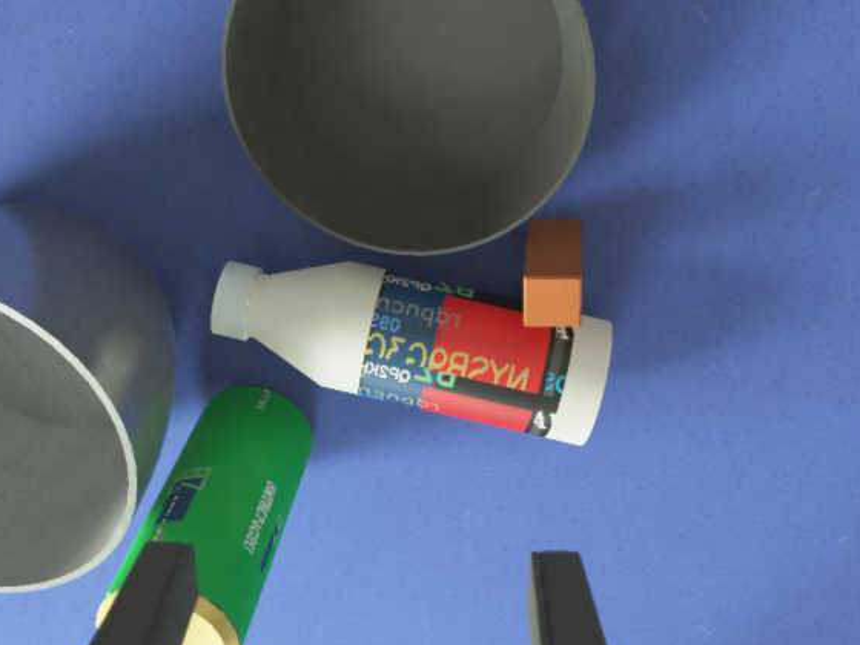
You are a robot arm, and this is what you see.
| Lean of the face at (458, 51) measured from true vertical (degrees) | 90 |
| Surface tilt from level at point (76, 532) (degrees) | 85 |
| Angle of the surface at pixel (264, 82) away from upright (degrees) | 28 |
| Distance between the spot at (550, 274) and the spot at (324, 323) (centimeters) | 8.9 |
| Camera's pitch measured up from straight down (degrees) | 31 |
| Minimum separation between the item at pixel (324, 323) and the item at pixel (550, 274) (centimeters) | 0.7 |
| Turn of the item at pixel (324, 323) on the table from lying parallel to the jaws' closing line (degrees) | 10 |
